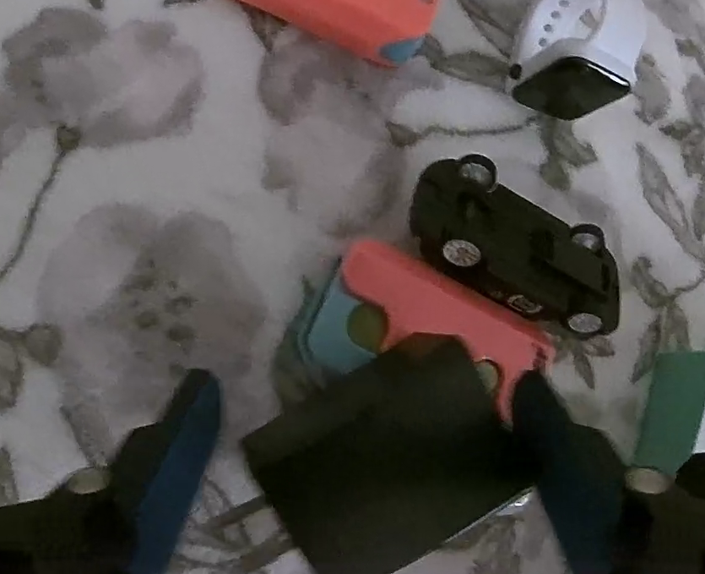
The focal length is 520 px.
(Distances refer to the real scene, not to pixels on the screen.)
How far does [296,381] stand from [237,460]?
0.027 meters

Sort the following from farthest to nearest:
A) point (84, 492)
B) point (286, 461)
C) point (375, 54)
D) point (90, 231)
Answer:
point (375, 54) > point (90, 231) > point (286, 461) > point (84, 492)

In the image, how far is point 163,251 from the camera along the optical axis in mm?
131

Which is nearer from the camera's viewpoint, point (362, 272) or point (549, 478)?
point (549, 478)

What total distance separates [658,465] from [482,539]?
7.2 centimetres

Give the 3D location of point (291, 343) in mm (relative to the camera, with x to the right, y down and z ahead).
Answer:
(-16, 15, 140)

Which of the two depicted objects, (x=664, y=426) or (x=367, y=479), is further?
(x=664, y=426)

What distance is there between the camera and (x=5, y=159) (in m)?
0.118

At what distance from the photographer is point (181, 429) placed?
0.096 m

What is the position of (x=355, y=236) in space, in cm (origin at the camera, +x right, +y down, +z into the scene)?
(0.1, -1.4, 14.8)

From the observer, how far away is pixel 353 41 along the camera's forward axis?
0.144 m

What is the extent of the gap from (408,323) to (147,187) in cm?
7.8

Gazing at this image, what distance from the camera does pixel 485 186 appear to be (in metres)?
0.144

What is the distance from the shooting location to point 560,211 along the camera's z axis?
6.75 inches

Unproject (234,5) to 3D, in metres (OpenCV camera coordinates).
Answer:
(-0.038, -0.087, 0.143)

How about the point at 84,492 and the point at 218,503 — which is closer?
the point at 84,492

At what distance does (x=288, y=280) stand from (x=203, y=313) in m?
0.025

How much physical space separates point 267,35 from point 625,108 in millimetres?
148

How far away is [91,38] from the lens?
0.128 m

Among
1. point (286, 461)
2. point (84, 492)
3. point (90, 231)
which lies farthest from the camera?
point (90, 231)

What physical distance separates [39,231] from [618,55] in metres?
0.174

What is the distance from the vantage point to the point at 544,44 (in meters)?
0.169

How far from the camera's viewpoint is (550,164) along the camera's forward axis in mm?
173
